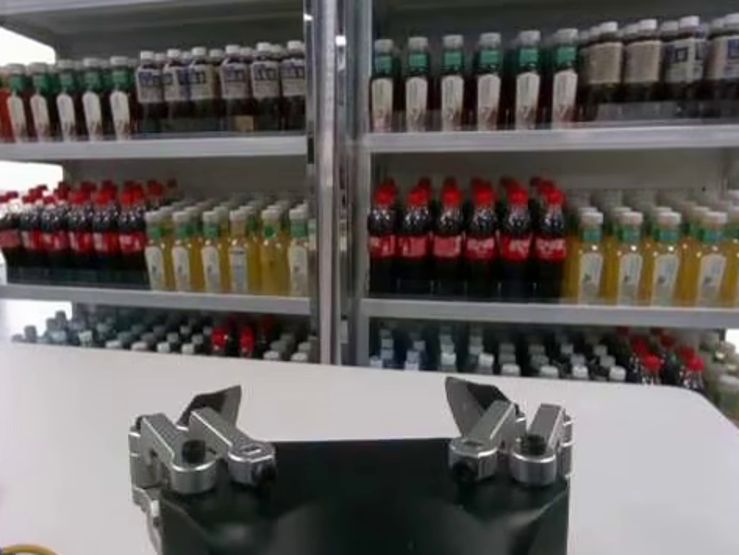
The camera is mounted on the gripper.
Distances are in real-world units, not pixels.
### Please determine how far apart point (686, 512) and point (138, 118) are. Reply in plain English.
I'd say 49.3 inches.

### Taking depth into account, what's the distance between point (14, 175) and point (711, 485)? Reply in plain English.
Roughly 90.3 inches.

### Any idea how far point (305, 219) is from point (44, 307)? Reply in plain English.
Around 55.7 inches, point to point.

### What's the depth of point (571, 371) in this frame? Reply in plain English.
The camera is 45.5 inches from point (571, 371).

### Need to know the nearer one: point (711, 485) or point (305, 219). Reply in plain English.
Closer: point (711, 485)

### Please report the distance between the lens and point (44, 307). Reply in plain English.
76.6 inches.

